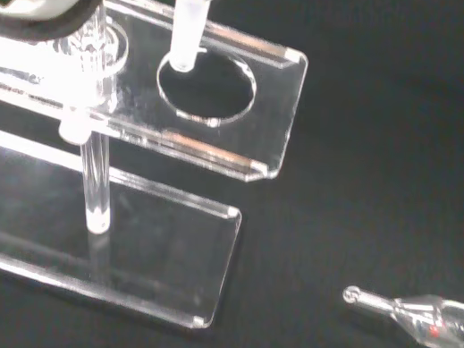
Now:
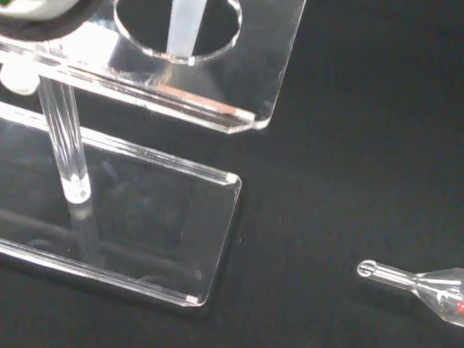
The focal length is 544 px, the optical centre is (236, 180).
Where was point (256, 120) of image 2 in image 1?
[268, 170]
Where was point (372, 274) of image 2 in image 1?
[356, 300]
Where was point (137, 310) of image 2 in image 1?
[148, 329]
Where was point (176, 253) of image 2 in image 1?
[183, 279]
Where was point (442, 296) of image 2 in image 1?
[417, 320]
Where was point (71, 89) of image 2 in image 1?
[107, 138]
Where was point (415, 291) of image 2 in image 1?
[393, 315]
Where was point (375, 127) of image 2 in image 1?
[358, 169]
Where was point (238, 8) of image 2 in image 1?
[251, 76]
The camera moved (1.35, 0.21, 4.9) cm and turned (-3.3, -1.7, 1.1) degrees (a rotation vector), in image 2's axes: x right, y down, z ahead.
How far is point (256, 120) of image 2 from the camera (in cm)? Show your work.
Match in image 1: (268, 170)
Lens distortion: small
Corrected for the turn = (268, 170) rotated by (3.3, 1.7, -1.1) degrees = (284, 138)
Disparity in x = 284 − 256 = 28 px
Pixels from centre = 284 − 236 = 48 px
Depth = (focal length × move right − pixels from centre × move ahead) ÷ disparity = (544 × 1.35 − 48 × 4.9) ÷ 28 = (734.4 − 235.2) ÷ 28 = 499.2 ÷ 28 = 17.8 cm
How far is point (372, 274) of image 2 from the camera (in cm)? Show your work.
Match in image 1: (356, 300)
Lens distortion: small
Corrected for the turn = (356, 300) rotated by (3.3, 1.7, -1.1) degrees = (374, 266)
Disparity in y = 266 − 274 = -8 px, too small to triangulate
Depth by eye ≈ 36.5 cm
